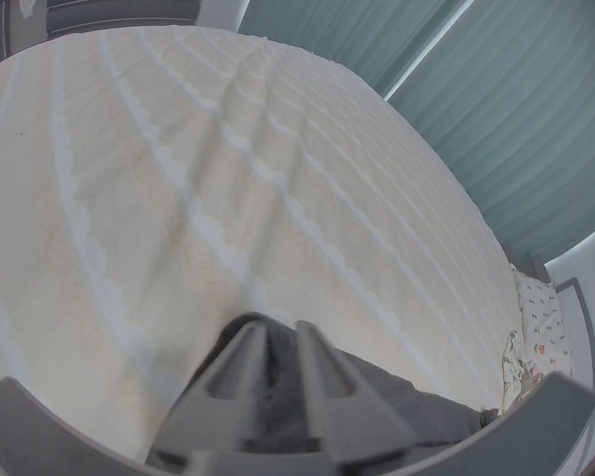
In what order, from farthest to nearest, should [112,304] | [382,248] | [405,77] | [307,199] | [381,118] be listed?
[405,77], [381,118], [382,248], [307,199], [112,304]

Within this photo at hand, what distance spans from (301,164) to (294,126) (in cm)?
7.5

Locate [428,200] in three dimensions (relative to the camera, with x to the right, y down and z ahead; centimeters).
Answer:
(29.5, -8.0, 39.2)

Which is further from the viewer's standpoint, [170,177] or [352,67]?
[352,67]

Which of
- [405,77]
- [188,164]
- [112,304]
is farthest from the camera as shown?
[405,77]

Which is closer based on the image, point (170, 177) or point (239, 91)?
point (170, 177)

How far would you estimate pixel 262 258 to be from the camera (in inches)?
5.39

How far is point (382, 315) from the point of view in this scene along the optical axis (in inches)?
6.74

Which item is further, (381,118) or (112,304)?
(381,118)

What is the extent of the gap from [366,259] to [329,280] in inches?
2.26

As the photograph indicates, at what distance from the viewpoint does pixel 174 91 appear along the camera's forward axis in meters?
0.165

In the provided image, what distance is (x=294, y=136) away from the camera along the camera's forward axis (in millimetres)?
226

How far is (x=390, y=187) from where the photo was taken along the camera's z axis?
0.997 feet

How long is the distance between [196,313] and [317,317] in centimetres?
8.2

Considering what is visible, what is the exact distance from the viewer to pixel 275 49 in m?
0.420

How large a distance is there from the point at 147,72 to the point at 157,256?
0.257 m

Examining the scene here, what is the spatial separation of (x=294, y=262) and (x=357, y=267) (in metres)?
0.067

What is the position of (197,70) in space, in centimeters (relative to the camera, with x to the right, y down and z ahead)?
(-14.2, -24.3, 20.5)

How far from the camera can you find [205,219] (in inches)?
5.03

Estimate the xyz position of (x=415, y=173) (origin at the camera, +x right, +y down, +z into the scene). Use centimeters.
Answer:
(29.2, -15.2, 43.0)

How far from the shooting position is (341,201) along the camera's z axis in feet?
0.699

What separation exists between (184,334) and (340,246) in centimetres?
14.1

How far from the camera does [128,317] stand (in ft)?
0.262
